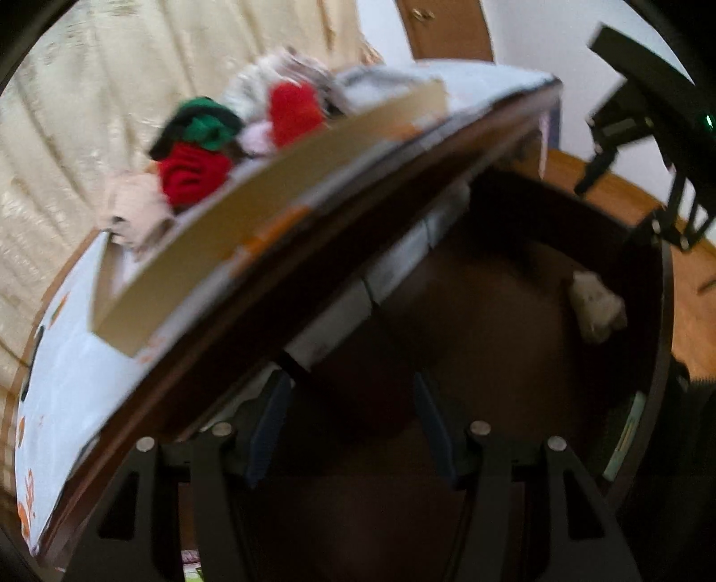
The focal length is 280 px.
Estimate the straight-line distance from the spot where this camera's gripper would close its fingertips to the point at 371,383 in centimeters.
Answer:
10.8

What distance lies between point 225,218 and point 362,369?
17.5 cm

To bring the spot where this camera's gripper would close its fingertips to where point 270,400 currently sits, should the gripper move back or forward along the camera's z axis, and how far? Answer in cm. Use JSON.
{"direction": "back", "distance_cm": 3.4}

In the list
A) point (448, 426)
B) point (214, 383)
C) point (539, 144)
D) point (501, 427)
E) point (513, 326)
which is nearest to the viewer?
point (448, 426)

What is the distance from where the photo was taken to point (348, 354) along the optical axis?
254mm

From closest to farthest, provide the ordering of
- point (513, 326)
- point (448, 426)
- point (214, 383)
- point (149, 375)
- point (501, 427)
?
point (448, 426), point (149, 375), point (214, 383), point (501, 427), point (513, 326)

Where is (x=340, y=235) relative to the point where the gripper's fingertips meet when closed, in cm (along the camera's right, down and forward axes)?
(-0.4, -6.9, 0.2)

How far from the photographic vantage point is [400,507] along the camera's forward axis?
164 mm

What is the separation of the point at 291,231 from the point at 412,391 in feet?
0.54

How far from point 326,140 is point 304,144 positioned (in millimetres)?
14

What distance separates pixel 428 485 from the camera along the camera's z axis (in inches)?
6.65

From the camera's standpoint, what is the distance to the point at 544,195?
216mm

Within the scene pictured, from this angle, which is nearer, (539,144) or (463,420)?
(463,420)

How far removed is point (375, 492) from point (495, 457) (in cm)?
15.5

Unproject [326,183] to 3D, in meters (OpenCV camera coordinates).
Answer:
(-0.012, -0.064, 0.133)

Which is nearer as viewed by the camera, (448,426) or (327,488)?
(448,426)

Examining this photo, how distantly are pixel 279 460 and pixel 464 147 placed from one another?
29.5cm

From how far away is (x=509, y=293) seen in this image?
0.24m

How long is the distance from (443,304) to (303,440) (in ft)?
0.60

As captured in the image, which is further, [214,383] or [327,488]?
[327,488]

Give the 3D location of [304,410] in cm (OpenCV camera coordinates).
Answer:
(-4.2, 9.4, 23.2)

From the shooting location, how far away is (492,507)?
0.146 ft

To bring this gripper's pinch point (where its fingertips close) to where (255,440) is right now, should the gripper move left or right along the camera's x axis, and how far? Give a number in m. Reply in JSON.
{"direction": "left", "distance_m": 0.029}

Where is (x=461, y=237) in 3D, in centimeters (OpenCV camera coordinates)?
(13.2, -8.1, 30.0)

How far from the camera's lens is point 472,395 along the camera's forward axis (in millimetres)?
201

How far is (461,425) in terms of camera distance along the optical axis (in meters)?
0.08

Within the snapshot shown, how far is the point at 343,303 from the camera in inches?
9.38
